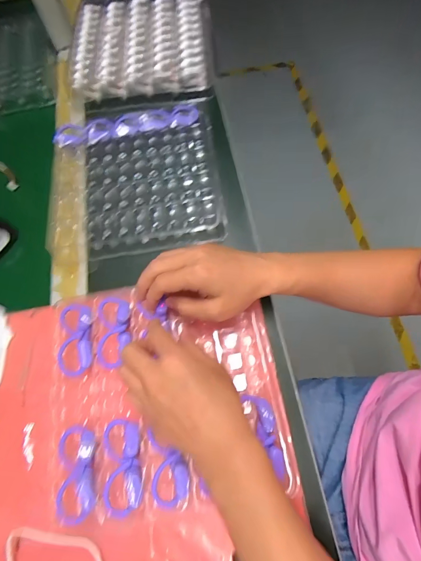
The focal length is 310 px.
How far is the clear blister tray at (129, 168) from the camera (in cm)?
49.7
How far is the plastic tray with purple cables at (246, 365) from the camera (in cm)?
35.9
